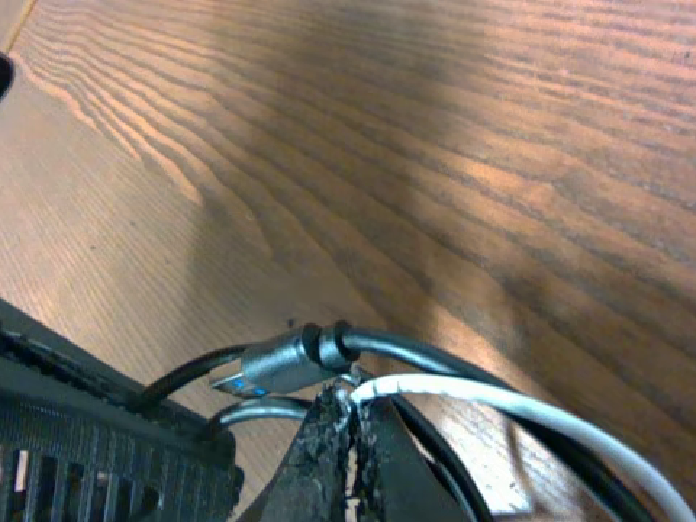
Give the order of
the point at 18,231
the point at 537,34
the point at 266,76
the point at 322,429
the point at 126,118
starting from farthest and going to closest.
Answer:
the point at 18,231
the point at 126,118
the point at 266,76
the point at 537,34
the point at 322,429

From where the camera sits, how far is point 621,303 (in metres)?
0.13

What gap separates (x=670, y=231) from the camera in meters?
0.12

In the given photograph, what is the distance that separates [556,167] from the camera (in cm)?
14.6

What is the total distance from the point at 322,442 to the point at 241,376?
0.144 ft

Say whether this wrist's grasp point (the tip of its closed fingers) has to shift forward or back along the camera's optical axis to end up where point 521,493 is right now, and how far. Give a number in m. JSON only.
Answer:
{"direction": "forward", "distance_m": 0.033}

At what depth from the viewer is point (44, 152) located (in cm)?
37.8

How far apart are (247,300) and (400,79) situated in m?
0.11

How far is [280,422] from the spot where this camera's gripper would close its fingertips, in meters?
0.09

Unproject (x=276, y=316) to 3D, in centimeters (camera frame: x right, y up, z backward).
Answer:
(-2.9, -2.3, -19.3)

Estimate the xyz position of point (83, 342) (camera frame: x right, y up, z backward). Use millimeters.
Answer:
(-152, -47, -266)

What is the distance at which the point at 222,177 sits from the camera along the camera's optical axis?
23.8 cm

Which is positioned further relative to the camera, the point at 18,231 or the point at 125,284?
the point at 18,231

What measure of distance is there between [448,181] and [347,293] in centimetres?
5.5

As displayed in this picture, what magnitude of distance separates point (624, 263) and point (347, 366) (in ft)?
0.27

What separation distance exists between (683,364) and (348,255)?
4.26 inches

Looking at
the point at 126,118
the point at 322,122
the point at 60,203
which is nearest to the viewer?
the point at 322,122

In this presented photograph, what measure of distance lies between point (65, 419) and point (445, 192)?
12.9 cm

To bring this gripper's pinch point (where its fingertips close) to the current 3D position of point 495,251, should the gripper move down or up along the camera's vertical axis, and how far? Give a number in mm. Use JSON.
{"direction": "up", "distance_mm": 37}

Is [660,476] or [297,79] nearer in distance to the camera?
[660,476]

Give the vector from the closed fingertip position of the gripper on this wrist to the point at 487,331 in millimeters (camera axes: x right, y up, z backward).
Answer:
(44, 13, -49)

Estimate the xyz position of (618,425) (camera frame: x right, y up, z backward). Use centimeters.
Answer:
(6.9, -4.2, -12.0)

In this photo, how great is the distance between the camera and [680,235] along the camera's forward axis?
0.406 feet

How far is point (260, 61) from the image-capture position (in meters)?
0.25

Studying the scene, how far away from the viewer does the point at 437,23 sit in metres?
0.19

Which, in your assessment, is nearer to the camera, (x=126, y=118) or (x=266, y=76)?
(x=266, y=76)

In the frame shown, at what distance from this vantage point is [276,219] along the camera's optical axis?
0.21 meters
